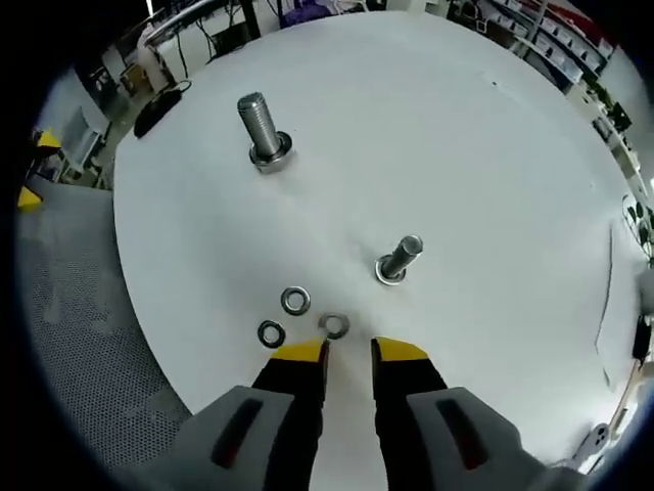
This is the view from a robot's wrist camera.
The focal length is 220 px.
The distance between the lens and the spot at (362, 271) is 0.139 metres.
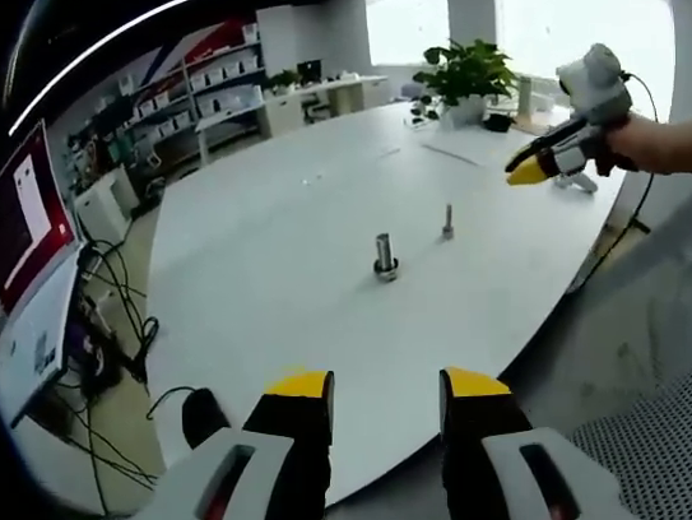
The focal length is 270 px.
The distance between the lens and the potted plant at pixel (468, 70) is 0.742 metres.
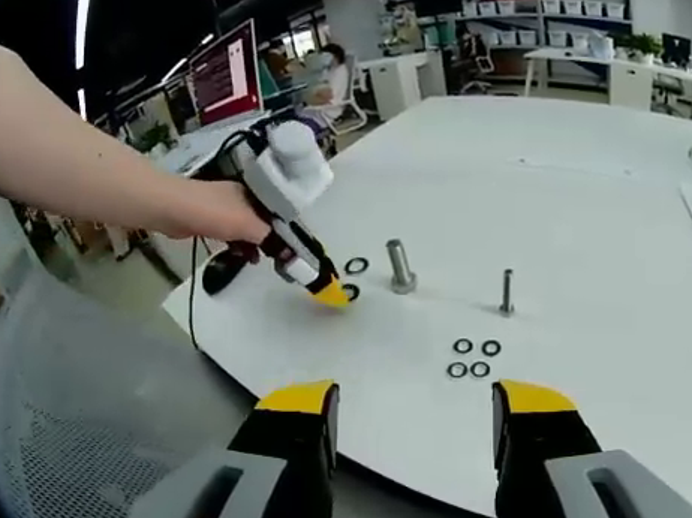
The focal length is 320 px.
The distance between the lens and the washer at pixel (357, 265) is 0.442 metres.
